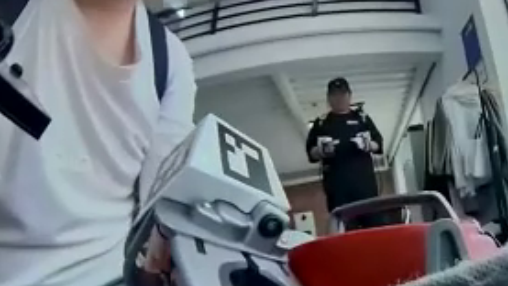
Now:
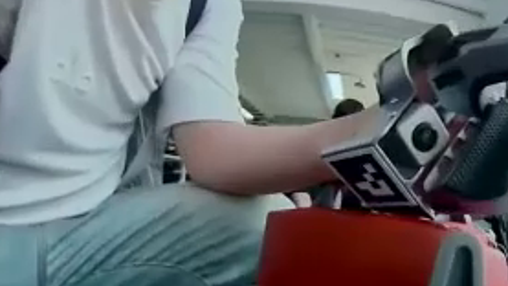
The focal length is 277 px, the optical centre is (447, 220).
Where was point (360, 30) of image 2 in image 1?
[329, 75]
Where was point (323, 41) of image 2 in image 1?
[297, 94]
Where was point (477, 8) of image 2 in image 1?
[433, 25]
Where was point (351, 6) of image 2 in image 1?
[315, 55]
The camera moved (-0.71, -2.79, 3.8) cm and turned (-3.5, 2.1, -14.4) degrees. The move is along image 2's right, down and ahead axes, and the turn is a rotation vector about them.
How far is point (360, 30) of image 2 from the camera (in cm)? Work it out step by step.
In image 1: (329, 75)
Lens distortion: too large to triangulate
Depth ~ 272.5 cm
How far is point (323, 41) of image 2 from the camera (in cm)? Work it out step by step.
In image 1: (297, 94)
Lens distortion: too large to triangulate
Depth ~ 309.9 cm
